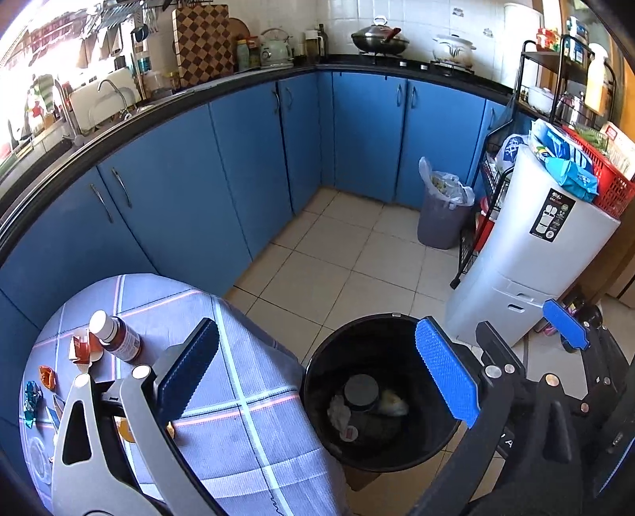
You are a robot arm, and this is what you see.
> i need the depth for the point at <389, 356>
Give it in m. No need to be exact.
0.42 metres
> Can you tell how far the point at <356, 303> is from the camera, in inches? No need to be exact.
38 inches
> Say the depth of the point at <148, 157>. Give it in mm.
468 millimetres
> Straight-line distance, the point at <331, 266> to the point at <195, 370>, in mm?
1017 millimetres
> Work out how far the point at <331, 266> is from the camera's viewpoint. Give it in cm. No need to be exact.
109 centimetres
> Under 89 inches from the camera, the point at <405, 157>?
yes
